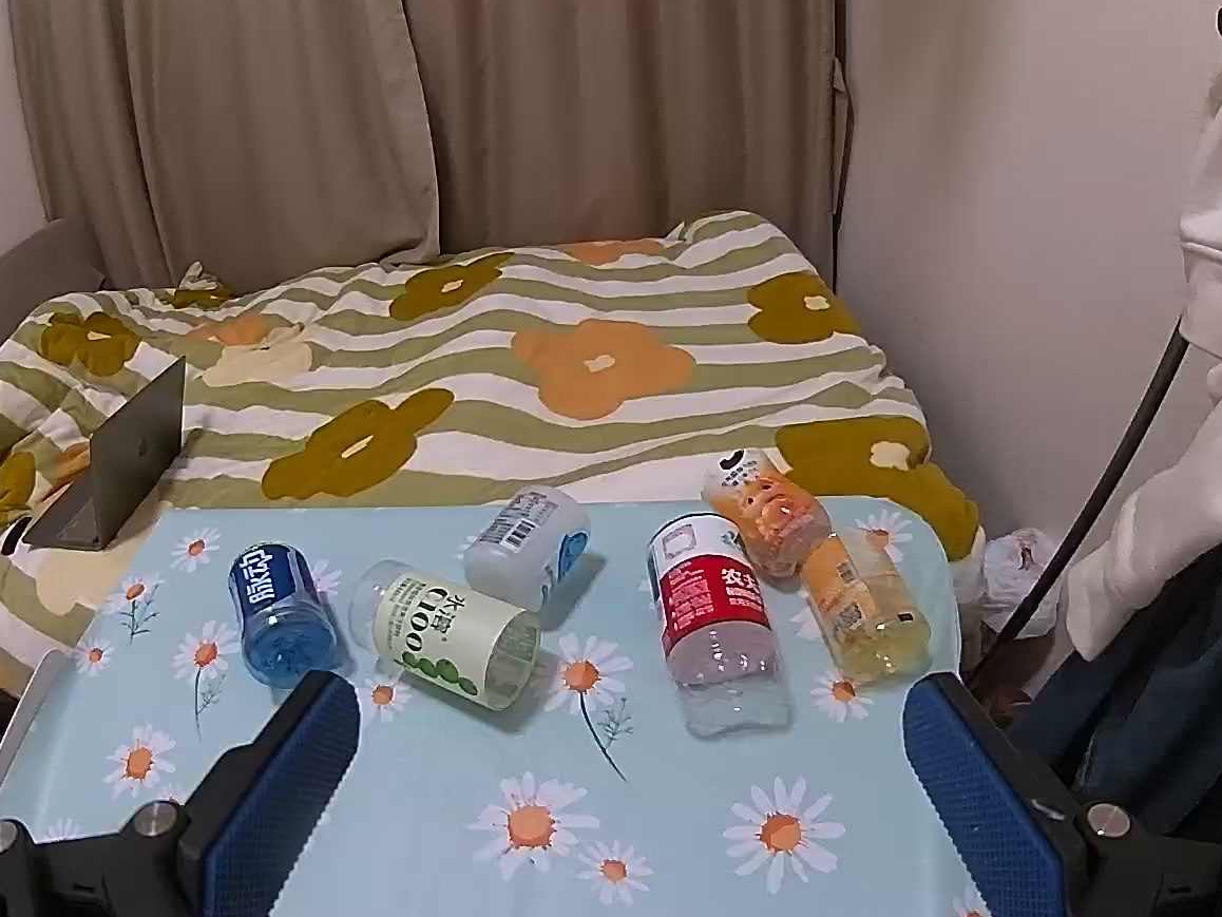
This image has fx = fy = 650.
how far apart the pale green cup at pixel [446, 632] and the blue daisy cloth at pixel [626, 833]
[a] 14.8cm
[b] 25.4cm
a
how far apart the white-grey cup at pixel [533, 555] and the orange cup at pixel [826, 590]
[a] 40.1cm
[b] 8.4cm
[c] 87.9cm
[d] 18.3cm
d
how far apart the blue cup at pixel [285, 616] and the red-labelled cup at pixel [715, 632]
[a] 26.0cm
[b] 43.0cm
a
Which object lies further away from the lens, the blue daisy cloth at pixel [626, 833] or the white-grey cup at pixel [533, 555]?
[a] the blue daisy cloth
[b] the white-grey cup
b
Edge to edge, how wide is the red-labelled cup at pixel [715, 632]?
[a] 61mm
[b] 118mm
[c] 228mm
a
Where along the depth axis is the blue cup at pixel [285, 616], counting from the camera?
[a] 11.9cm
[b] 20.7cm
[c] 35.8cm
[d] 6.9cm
c
